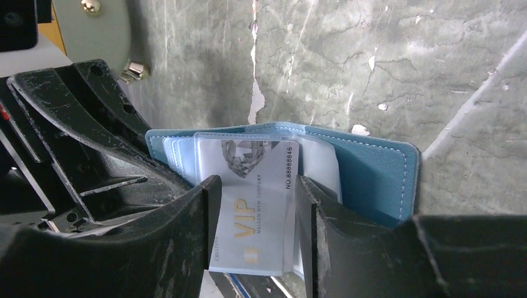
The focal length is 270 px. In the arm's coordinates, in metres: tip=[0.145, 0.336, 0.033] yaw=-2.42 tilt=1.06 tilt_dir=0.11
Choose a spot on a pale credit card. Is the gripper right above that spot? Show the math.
Pale credit card: at (261, 164)
Spot straight below the gripper: (258, 181)
Gap right in the picture ≈ 0.004 m
Gap up in the picture ≈ 0.012 m
Picture right, in the arm's axes = (cos(yaw), sin(yaw)) = (cos(-2.42), sin(-2.42)) = (-0.751, -0.661)
Picture up, in the arm's axes = (-sin(yaw), cos(yaw)) = (0.661, -0.751)
Move = gap right · picture right + gap up · picture up = 0.004 · (-0.751, -0.661) + 0.012 · (0.661, -0.751) = (0.005, -0.012) m
Target = tip + move = (0.145, 0.336) + (0.005, -0.012) = (0.150, 0.324) m
Length of the move = √(0.005² + (-0.012)²) = 0.013 m
Lined up (within 0.02 m)? 0.013 < 0.02, so yes
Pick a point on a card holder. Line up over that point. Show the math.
Card holder: at (373, 167)
Spot straight below the gripper: (258, 181)
Gap right in the picture ≈ 0.054 m
Gap up in the picture ≈ 0.022 m
Picture right, in the arm's axes = (cos(yaw), sin(yaw)) = (cos(-2.42), sin(-2.42)) = (-0.751, -0.661)
Picture up, in the arm's axes = (-sin(yaw), cos(yaw)) = (0.661, -0.751)
Move = gap right · picture right + gap up · picture up = 0.054 · (-0.751, -0.661) + 0.022 · (0.661, -0.751) = (-0.026, -0.052) m
Target = tip + move = (0.145, 0.336) + (-0.026, -0.052) = (0.119, 0.284) m
Length of the move = √((-0.026)² + (-0.052)²) = 0.058 m
Already lined up (within 0.02 m)? 0.058 ≥ 0.02, so no
